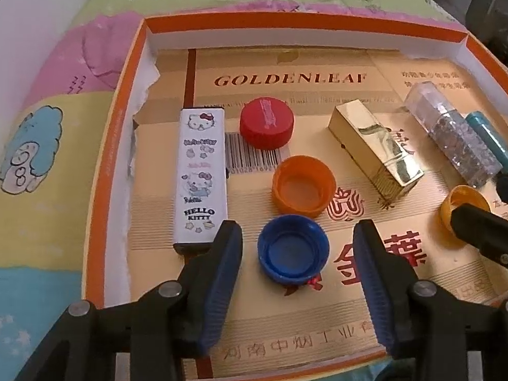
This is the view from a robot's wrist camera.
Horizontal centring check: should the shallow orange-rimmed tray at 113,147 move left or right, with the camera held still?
right
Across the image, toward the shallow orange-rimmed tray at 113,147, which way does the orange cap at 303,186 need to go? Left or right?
left
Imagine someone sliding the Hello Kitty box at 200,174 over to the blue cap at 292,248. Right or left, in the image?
right
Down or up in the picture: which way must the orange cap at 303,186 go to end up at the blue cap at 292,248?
down
